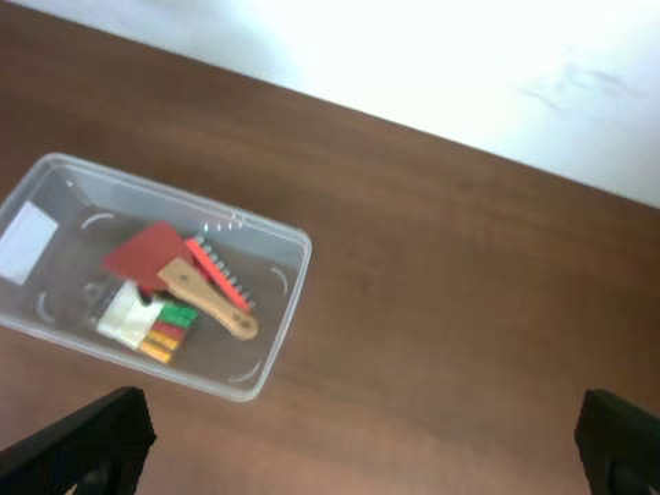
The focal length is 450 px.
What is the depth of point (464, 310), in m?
0.593
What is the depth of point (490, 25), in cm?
51.2
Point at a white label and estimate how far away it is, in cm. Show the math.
Position in the image: (13, 259)
Edges: (1, 276), (43, 211)
Span in the image = √((43 - 1)² + (276 - 211)²) = 77 px
Real span ≈ 8.0 cm
Depth = focal length × real span / span in the image = 450 × 8.0 / 77 = 46.8 cm
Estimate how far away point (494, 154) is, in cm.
69.8
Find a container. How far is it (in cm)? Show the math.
Position in the image: (30, 283)
Edges: (102, 358), (160, 185)
Span in the image = √((160 - 102)² + (358 - 185)²) = 182 px
Real span ≈ 19.1 cm
Depth = focal length × real span / span in the image = 450 × 19.1 / 182 = 47.2 cm
